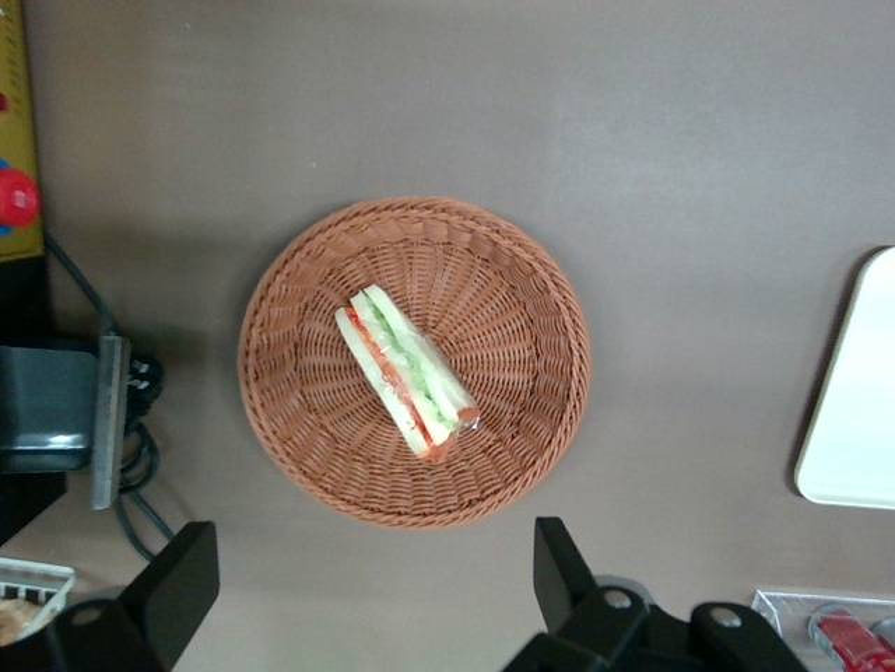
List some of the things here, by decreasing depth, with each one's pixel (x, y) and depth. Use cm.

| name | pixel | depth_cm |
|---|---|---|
| white cutting board | [848, 457] | 54.9 |
| white plastic basket | [48, 587] | 54.2 |
| brown wicker basket | [508, 319] | 48.5 |
| wrapped sandwich | [414, 381] | 40.6 |

